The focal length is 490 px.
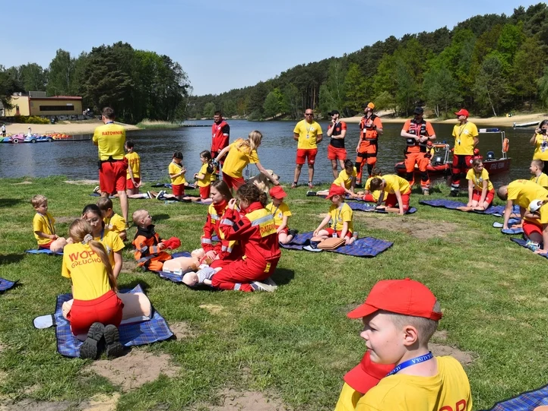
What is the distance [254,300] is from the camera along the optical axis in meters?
5.58

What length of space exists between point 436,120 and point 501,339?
7595 centimetres

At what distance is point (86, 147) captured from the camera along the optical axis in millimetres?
41426

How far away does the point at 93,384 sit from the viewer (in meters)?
3.80

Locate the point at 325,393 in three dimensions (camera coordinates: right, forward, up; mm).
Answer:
(391, 3698, -1426)

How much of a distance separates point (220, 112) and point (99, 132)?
543 centimetres

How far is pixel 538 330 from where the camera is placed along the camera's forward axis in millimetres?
4805

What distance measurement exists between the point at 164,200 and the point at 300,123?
4213 mm

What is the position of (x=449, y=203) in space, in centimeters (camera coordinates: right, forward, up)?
(410, 1145, 5)

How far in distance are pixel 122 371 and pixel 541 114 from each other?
70611mm

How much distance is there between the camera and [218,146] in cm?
1320

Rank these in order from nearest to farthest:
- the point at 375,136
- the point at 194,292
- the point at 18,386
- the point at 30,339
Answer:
the point at 18,386 → the point at 30,339 → the point at 194,292 → the point at 375,136

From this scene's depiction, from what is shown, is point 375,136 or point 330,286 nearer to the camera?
point 330,286

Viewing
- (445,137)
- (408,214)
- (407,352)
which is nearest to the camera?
(407,352)

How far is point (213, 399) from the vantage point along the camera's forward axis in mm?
3621

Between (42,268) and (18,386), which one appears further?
(42,268)

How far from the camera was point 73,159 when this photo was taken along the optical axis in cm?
3133

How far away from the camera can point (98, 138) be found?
8790 millimetres

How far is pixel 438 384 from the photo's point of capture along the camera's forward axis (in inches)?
72.9

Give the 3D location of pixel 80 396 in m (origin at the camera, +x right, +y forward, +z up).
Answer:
(-1.45, 3.64, -1.44)

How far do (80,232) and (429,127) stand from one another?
9999 millimetres

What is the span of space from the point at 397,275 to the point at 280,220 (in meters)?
2.31

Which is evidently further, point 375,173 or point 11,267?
point 375,173
